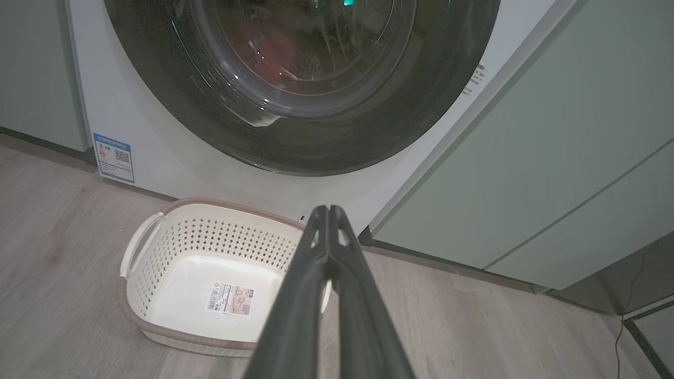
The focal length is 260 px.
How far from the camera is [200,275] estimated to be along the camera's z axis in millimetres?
512

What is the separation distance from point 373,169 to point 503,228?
1.344ft

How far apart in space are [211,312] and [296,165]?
317mm

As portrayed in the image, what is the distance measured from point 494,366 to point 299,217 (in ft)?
2.158

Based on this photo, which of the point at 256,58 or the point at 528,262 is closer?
the point at 256,58

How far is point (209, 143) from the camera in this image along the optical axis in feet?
1.424

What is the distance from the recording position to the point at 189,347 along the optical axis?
382 millimetres

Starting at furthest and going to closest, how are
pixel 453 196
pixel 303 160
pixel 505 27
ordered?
pixel 453 196, pixel 303 160, pixel 505 27

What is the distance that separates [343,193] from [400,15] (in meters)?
0.338

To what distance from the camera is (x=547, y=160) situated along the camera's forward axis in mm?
503

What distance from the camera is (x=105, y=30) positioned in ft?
1.142

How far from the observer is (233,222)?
1.675 ft

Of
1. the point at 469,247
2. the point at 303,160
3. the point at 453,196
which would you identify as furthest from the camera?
the point at 469,247

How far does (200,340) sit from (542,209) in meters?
0.736

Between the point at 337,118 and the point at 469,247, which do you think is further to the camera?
the point at 469,247

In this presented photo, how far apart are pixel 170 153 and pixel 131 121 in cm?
8.2

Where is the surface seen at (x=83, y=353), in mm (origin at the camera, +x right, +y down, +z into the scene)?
(-383, 263, 368)

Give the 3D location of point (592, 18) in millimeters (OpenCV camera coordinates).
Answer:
(358, -228, 338)

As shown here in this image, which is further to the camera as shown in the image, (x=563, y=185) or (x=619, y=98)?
(x=563, y=185)

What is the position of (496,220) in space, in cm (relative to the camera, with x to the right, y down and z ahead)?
(39.5, 9.6, 63.0)

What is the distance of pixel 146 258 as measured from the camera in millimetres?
402

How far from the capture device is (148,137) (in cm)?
47.2

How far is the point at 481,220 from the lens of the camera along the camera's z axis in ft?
2.064
